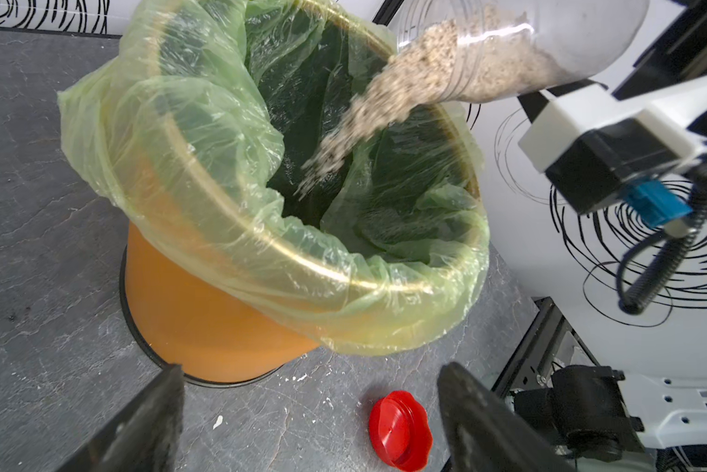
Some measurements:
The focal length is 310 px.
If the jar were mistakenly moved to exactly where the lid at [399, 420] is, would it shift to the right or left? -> left
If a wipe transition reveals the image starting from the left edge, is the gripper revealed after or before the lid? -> before
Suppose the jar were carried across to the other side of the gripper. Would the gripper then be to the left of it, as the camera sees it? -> no
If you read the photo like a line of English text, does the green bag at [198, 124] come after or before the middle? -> before
